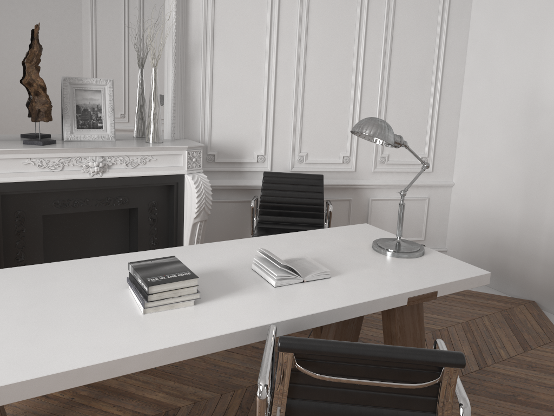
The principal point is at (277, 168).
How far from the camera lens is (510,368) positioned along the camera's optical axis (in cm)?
283

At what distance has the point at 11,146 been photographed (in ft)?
9.45

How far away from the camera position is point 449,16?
4.16 metres

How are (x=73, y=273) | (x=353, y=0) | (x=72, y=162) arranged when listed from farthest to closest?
(x=353, y=0) > (x=72, y=162) > (x=73, y=273)

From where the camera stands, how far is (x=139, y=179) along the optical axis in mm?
3216

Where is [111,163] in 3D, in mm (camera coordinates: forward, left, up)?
(3109, 1078, 38)

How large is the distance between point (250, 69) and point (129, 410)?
8.26ft

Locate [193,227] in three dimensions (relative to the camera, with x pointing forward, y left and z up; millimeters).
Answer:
(3389, 592, -411)

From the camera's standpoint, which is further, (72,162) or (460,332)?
(460,332)

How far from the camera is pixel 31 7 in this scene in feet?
10.1

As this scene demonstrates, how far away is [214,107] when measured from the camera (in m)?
3.79

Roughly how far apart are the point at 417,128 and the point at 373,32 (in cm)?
94

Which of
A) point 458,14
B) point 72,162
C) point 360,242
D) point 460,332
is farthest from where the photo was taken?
point 458,14

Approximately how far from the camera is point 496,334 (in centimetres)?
323

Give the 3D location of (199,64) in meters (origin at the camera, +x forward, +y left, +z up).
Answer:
(3.71, 0.60, 0.81)

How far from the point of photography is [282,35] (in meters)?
3.83

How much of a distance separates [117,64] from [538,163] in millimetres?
3264

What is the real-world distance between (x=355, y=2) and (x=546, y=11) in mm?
1444

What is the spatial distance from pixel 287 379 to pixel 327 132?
2912 millimetres

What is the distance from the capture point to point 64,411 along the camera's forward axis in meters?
2.27

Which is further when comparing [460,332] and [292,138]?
[292,138]

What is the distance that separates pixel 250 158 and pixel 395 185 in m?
1.35

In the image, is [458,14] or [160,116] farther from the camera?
[458,14]
